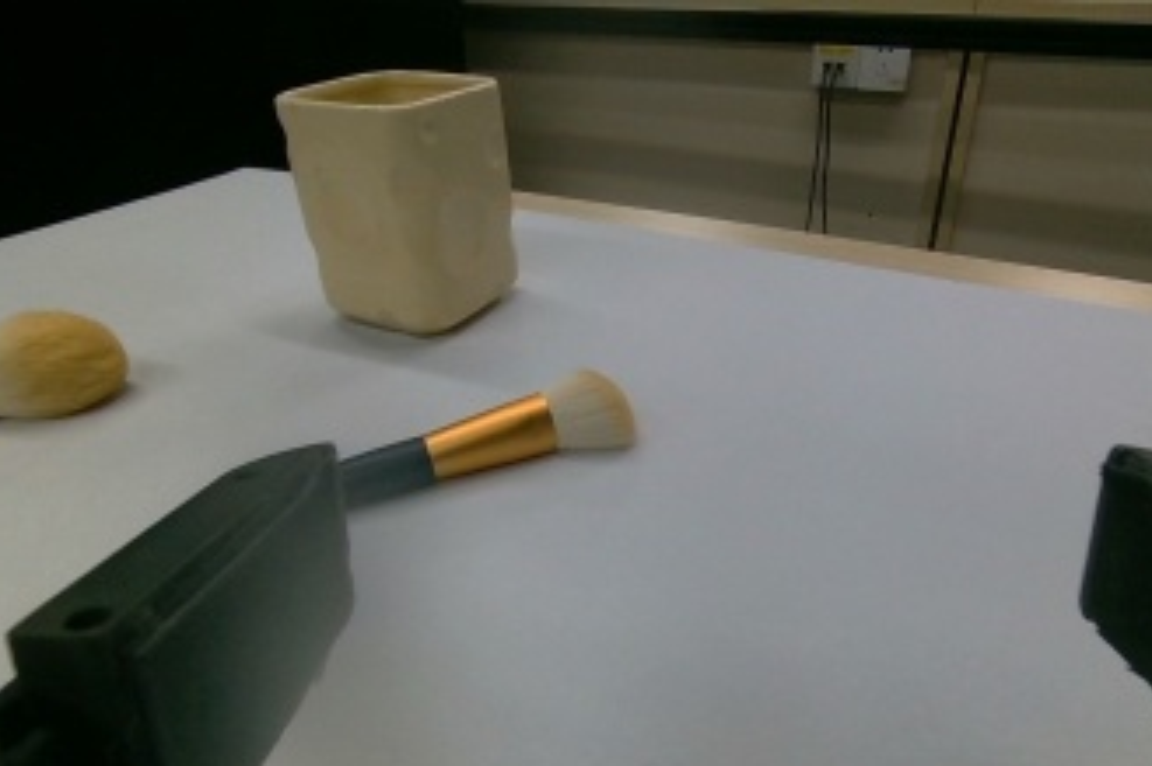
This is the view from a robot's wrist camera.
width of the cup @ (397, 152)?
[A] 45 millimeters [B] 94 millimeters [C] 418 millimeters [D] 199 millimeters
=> [B] 94 millimeters
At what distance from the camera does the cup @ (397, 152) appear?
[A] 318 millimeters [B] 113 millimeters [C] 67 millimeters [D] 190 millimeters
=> [A] 318 millimeters
